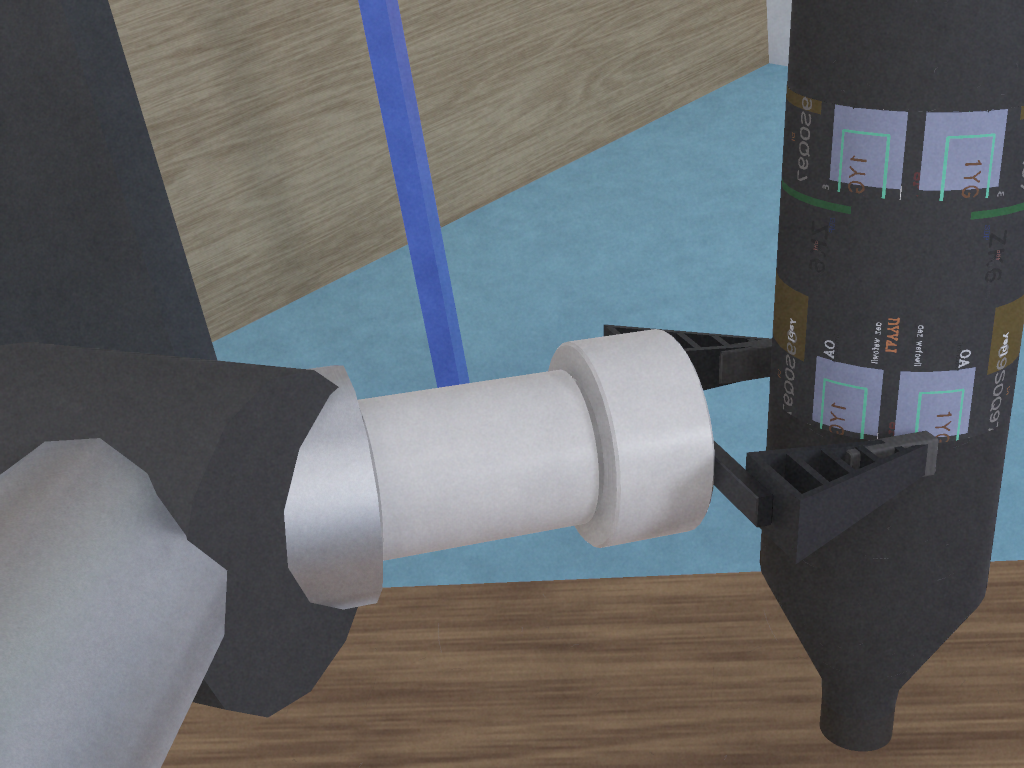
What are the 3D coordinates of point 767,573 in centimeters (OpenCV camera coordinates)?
(10.1, 7.5, 51.4)

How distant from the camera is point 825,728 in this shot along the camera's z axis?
54.8cm

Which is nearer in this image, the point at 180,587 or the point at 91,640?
the point at 91,640

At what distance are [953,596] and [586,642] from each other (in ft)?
0.85

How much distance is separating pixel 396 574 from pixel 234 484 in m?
1.74

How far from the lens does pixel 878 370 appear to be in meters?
0.45

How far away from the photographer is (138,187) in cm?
97.1

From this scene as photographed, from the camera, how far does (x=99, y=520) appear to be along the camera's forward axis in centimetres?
32.7

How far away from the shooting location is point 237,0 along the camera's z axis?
2646mm

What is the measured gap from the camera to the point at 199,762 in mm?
668

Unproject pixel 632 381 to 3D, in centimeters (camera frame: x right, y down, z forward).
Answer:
(4.0, -0.1, 43.2)

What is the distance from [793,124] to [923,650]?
0.21 metres

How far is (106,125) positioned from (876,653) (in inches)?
26.36

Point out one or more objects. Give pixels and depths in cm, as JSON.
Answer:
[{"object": "bottle", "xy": [897, 321], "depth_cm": 43.6}]

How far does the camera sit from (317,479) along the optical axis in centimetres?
39.5

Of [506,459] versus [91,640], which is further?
[506,459]

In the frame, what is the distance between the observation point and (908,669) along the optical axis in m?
0.51

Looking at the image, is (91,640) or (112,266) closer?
(91,640)
